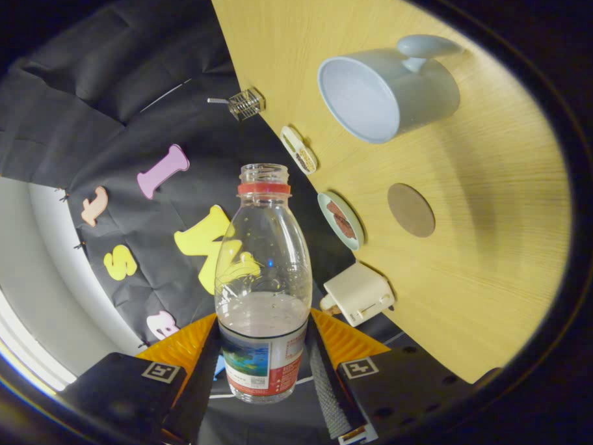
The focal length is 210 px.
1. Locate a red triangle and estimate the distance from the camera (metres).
This image doesn't seem to have a red triangle in it.
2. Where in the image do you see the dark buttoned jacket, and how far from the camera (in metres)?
There isn't a dark buttoned jacket in this view.
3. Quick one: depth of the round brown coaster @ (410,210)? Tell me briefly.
Somewhere near 0.317 m.
